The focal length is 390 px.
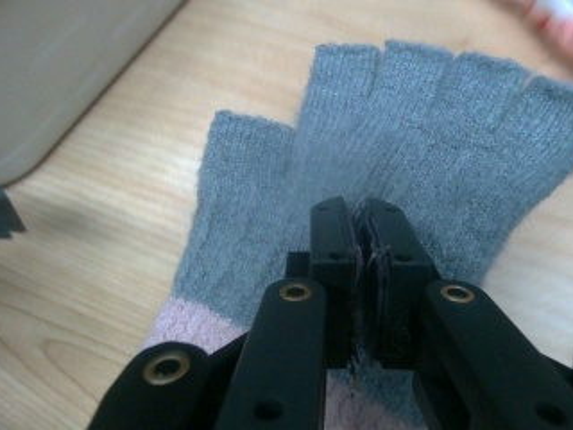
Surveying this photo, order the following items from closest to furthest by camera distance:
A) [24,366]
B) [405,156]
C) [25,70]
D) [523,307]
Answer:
[405,156]
[523,307]
[24,366]
[25,70]

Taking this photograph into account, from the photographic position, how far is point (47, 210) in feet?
0.646

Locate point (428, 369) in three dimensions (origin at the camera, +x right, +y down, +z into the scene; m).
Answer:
(0.026, 0.029, 0.070)

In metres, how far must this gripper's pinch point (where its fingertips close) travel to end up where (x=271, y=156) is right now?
0.034

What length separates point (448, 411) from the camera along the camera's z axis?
64 millimetres

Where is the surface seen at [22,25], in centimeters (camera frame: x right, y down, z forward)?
(-11.5, -8.3, 17.8)

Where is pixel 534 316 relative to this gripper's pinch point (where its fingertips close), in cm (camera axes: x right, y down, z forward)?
(7.5, 2.9, 2.5)

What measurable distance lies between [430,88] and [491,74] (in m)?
0.016

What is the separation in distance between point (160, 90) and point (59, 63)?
4.9cm

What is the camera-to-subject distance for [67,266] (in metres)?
0.180

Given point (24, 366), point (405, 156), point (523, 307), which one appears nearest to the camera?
point (405, 156)

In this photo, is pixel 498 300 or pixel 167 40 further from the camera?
pixel 167 40

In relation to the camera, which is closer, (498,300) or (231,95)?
(498,300)

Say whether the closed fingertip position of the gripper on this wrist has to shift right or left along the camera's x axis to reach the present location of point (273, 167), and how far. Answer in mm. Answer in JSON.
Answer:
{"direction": "left", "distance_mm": 21}

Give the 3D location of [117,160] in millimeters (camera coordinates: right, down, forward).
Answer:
(-87, -28, 206)

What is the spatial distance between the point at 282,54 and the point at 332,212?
0.163 meters

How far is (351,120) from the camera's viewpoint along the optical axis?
113 mm

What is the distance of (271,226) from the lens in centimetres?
11.2

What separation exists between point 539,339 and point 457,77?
3.84 inches

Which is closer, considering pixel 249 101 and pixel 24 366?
pixel 24 366

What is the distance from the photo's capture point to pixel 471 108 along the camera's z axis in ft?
0.336

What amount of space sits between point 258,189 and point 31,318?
4.89 inches

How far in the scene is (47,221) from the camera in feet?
0.635

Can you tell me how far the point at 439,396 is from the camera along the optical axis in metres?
0.065

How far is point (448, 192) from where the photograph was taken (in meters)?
0.101

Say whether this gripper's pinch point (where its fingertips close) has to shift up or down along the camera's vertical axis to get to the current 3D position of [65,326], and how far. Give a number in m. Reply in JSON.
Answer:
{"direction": "down", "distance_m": 0.038}
